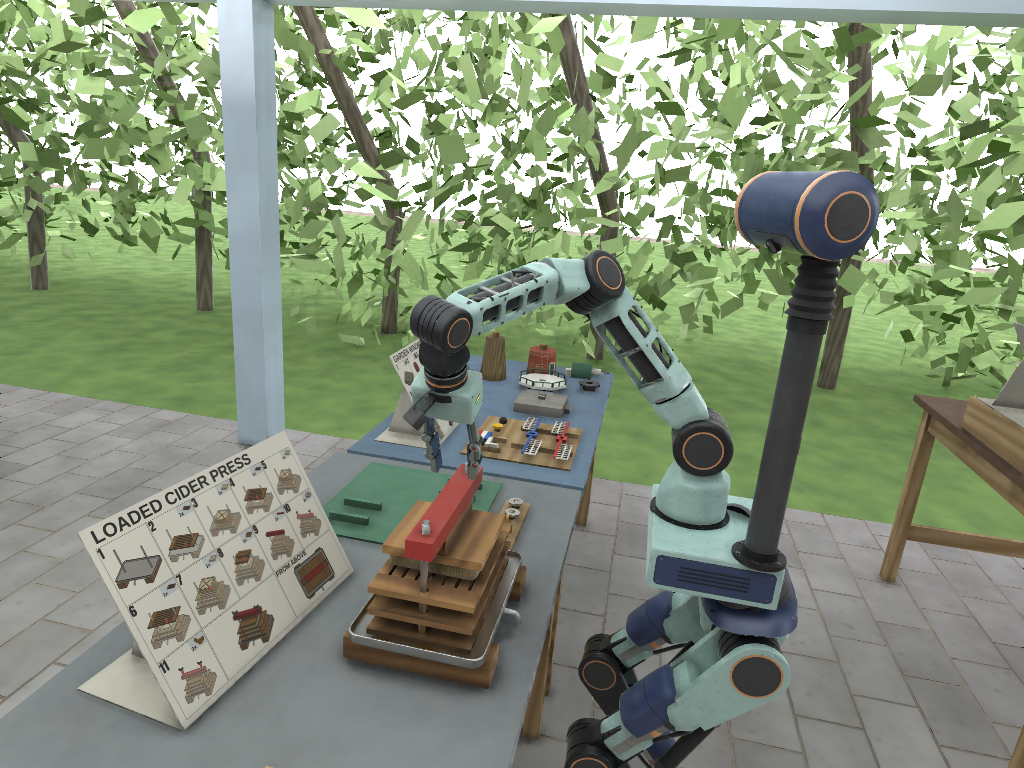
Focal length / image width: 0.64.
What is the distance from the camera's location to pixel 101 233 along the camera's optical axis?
40.437 feet

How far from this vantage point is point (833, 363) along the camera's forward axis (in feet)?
18.211

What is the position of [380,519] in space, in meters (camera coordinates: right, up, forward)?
(-0.292, -0.301, 1.465)

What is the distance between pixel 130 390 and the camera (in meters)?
4.310

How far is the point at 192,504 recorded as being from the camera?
101.7 centimetres

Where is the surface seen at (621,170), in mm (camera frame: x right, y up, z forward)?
(683, 1331, 4117)

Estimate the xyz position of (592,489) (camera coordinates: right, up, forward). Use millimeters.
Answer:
(416, -545, 3409)

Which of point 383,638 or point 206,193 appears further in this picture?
point 206,193

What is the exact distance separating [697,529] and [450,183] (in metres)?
4.324

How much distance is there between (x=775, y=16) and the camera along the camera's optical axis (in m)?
2.668

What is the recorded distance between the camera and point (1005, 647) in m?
2.404

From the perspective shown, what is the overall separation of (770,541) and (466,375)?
575mm

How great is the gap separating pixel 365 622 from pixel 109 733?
1.188 feet

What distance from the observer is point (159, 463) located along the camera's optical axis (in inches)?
130.79

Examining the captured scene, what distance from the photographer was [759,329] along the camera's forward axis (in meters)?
8.029

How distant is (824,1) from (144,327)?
5.690 meters

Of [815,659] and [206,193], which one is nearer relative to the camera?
[815,659]

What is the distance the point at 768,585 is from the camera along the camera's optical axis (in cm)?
110.3

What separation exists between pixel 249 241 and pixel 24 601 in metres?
1.822

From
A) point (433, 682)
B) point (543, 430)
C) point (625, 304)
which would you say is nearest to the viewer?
point (433, 682)

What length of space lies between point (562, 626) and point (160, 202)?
23.479 meters

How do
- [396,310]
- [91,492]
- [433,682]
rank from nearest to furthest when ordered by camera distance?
[433,682] < [91,492] < [396,310]

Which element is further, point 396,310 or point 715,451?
point 396,310
